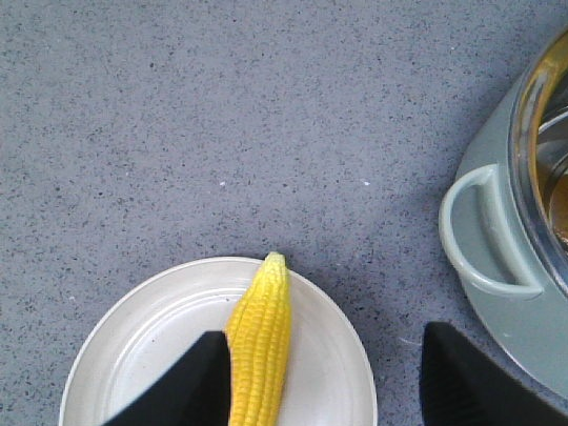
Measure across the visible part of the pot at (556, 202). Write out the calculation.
Physical size ≈ 20.6 cm
Edges: (556, 38), (556, 391)
Size in pixels = 391 - 38 = 353 px
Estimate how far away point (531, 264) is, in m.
0.259
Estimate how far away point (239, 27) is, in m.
0.463
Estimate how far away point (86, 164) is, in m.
0.417
